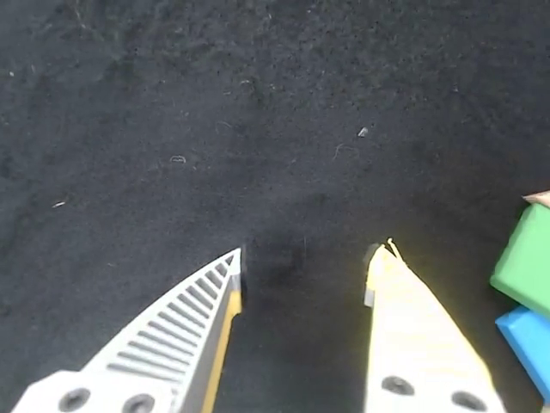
depth of the green square at (524, 262)
(in cm) A rough figure will do. Reply in plain English.
14 cm.
I want to know how far the surface at (484, 170) is from the camera. (in cm) A rough figure will do. Reply in plain English.
Close to 15 cm.
What's the distance from my viewpoint to the surface at (120, 73) (cm)? A rough figure will do. Reply in plain English.
Roughly 15 cm from the viewpoint.
What is the depth value of the surface at (195, 231) (cm)? A rough figure will do. Reply in plain English.
The depth is 14 cm.
Which is nearer in depth, the surface at (139, 164) or the surface at (179, 385)? Reply in plain English.
The surface at (179, 385), I think.
How far away does the surface at (127, 263) sit from the point where this was shot (cm)? A rough figure will do. Reply in plain English.
14 cm, roughly.
At what distance from the camera does the surface at (426, 32) appear (cm)? A rough figure will do. Reply in plain English.
Looks like 15 cm.
